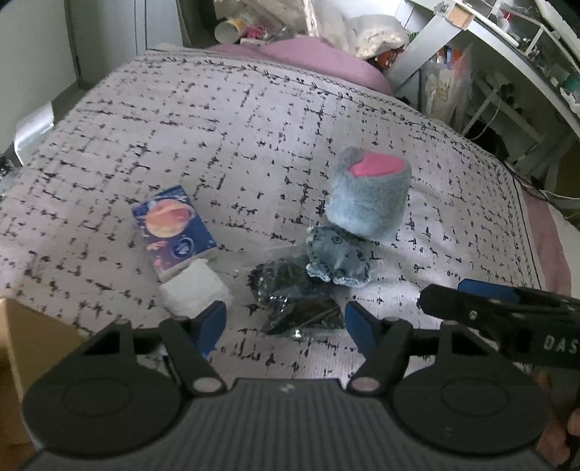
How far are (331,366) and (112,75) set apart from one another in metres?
0.493

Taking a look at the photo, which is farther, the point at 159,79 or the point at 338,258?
the point at 159,79

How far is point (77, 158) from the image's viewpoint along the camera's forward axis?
0.228 metres

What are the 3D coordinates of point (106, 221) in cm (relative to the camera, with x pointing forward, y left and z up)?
(21.0, 16.8, 1.9)

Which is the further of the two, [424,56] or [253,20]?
[253,20]

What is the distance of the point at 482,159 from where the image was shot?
1.252 ft

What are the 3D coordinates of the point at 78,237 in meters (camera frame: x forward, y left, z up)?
(0.195, 0.192, 0.005)

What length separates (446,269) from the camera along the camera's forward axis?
0.238 m

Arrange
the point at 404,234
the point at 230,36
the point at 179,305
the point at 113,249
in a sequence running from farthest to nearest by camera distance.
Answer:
the point at 230,36, the point at 404,234, the point at 113,249, the point at 179,305

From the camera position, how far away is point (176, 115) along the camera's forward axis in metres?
0.282

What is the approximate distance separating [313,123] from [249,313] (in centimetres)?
23.9

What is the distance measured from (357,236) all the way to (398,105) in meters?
0.288

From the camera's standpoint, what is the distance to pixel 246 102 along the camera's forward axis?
30.8 centimetres

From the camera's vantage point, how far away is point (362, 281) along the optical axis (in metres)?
0.209

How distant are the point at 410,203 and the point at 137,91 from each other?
15.06 inches

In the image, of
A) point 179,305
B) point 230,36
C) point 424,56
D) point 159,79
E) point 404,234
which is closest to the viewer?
point 179,305

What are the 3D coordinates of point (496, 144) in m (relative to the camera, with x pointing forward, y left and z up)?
(0.728, -0.776, 0.363)

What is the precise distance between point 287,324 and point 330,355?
0.048 m

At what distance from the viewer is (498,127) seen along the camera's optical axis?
73.6 centimetres

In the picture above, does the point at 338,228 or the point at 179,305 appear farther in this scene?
the point at 338,228

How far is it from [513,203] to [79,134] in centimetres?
67.1

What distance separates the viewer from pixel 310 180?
27.3 cm

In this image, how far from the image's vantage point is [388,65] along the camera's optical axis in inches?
20.34
